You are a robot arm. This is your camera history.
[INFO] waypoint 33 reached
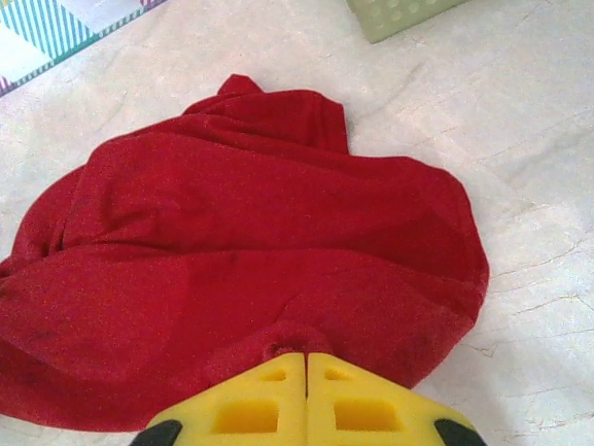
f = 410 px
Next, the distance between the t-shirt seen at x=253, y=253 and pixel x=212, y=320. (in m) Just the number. 0.06
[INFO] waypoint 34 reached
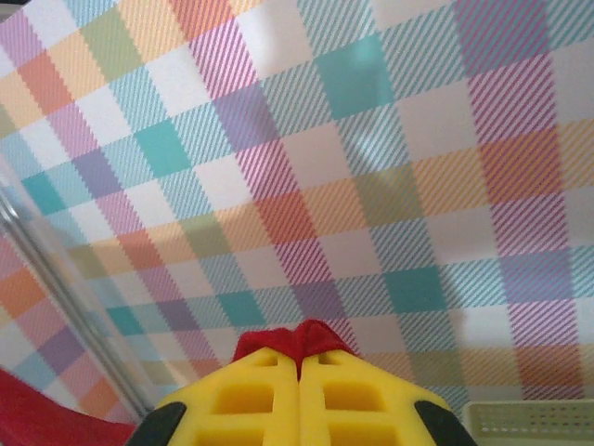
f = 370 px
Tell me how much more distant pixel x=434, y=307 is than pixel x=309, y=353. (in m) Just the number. 0.52
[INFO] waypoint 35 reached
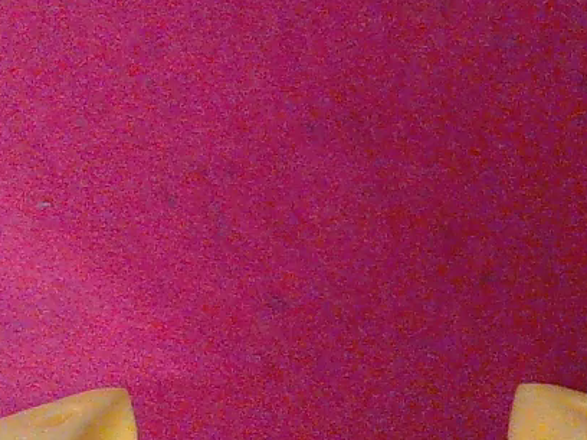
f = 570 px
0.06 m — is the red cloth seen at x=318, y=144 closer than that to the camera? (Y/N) N
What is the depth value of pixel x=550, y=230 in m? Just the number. 0.09
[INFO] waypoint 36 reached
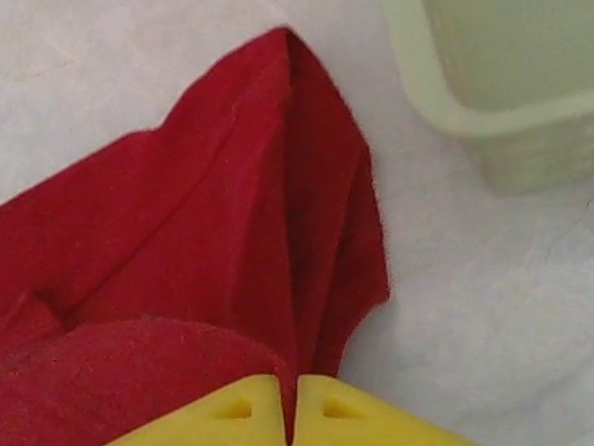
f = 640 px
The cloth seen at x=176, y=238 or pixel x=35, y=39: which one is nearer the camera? cloth seen at x=176, y=238
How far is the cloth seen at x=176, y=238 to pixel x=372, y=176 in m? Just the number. 0.08
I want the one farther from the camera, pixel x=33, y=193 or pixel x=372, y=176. pixel x=33, y=193
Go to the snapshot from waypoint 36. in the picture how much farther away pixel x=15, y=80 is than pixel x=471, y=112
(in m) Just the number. 0.17
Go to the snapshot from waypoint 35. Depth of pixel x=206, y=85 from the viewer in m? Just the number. 0.11
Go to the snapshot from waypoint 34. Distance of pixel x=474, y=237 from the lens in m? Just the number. 0.53
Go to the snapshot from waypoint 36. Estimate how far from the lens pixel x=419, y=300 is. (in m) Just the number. 0.22
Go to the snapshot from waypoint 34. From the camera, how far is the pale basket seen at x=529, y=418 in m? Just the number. 0.60
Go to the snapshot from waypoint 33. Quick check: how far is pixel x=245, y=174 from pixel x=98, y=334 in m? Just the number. 0.19
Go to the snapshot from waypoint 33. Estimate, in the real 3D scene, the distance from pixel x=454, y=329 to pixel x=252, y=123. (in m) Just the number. 0.23
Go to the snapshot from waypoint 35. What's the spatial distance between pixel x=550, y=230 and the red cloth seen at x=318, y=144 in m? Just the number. 0.04
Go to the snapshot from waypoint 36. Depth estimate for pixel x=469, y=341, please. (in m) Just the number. 0.21
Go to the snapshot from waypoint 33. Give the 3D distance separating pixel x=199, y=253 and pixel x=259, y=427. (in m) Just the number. 0.28
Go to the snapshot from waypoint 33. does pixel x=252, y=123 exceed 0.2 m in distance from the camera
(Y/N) Y
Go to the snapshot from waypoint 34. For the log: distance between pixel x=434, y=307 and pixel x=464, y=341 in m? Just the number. 0.08
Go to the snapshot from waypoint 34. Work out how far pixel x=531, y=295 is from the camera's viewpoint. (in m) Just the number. 0.55
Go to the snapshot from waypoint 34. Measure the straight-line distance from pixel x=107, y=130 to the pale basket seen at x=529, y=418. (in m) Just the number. 0.88
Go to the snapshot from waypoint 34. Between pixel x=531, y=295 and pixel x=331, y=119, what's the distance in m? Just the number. 0.40
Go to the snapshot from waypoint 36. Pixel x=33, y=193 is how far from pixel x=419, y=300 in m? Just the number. 0.17
